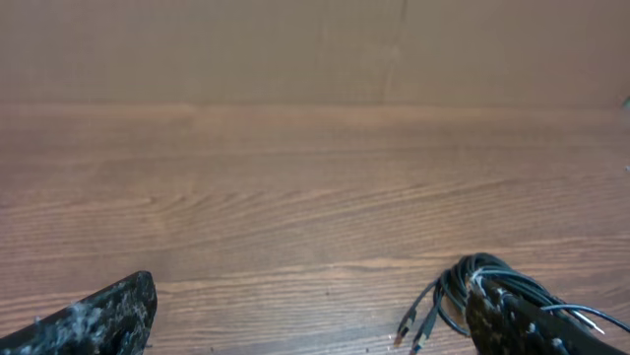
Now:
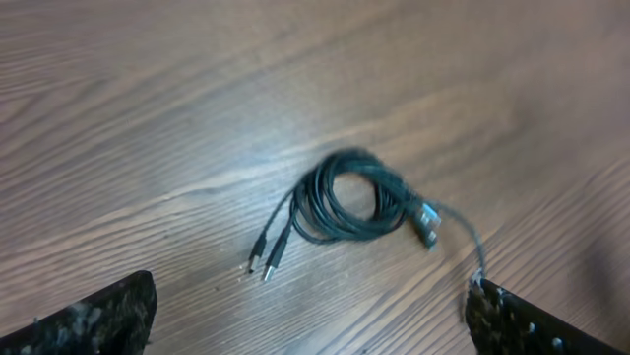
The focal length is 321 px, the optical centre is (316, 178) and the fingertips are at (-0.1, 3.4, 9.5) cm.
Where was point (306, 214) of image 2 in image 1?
[449, 305]
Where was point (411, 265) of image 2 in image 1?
out of view
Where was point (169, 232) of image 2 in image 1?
[330, 291]
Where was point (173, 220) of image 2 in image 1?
[334, 283]
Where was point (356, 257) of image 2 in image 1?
out of view
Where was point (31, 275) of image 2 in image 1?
[224, 295]
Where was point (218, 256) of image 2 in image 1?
[369, 321]
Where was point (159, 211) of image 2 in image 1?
[324, 274]
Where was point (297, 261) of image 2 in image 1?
[445, 347]
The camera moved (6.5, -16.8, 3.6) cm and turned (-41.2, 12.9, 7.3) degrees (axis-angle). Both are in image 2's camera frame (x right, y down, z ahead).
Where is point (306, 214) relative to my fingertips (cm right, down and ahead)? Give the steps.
Same point in image 1: (449, 305)
Lens distortion: small
Corrected for the turn = (449, 305) rotated by (41.2, -12.9, -7.3) degrees = (367, 50)
Disparity in y = 50 - 214 = -164 px
Pixels from centre = 50 - 178 = -128 px
Depth = (focal length * move down - pixels from centre * move ahead) / disparity = (321 * (-16.8) - (-128) * 3.6) / (-164) = (-5392.8 - (-460.8)) / (-164) = -4932 / (-164) = 30.1 cm
Right of the camera = (x - centre x) * depth / focal length = (306 - 316) * 30.1 / 321 = -0.9 cm
Down from the camera = (y - centre y) * depth / focal length = (214 - 178) * 30.1 / 321 = 3.4 cm
From the fingertips = (right, down, depth) - fingertips = (-0.9, 3.4, 30.1) - (-0.1, 3.4, 9.5) = (-0.8, 0.0, 20.6) cm
Is that point where the fingertips would close? no
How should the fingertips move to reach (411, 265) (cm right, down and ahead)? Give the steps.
Same point in image 1: out of view, so can't triangulate
Estimated depth ≈ 32.0 cm
Right of the camera ≈ 9.6 cm
Down from the camera ≈ 8.8 cm
From the fingertips = (right, down, depth) - fingertips = (9.6, 8.8, 32.0) - (-0.1, 3.4, 9.5) = (9.7, 5.4, 22.5) cm
Is that point where the fingertips would close? no
